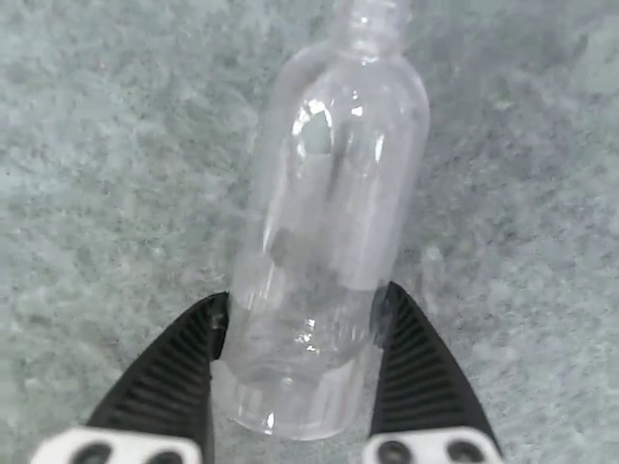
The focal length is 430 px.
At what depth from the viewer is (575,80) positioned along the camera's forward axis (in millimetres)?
138

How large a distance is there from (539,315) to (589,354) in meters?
0.029

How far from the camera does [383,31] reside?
126 millimetres

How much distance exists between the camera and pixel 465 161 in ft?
0.467

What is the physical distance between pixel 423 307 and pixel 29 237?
0.434 feet

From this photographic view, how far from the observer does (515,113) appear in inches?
5.47

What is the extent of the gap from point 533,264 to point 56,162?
0.160 m

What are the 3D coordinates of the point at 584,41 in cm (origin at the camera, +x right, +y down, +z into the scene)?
(8.2, -5.9, 13.4)

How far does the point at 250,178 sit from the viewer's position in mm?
138

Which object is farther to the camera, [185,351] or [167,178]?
[167,178]

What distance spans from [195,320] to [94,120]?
6.8 cm

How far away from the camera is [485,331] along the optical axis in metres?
0.161

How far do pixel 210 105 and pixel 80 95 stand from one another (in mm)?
37

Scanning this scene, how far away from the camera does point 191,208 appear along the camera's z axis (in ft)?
0.456

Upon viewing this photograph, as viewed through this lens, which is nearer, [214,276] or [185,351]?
[185,351]

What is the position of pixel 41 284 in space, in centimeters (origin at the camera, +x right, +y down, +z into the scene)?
(-9.0, 1.7, 14.2)

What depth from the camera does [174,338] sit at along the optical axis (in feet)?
0.341

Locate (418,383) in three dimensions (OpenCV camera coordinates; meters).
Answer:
(0.022, 0.033, 0.094)

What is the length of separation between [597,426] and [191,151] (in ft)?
0.626

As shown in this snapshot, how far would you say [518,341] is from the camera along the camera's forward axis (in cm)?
16.3
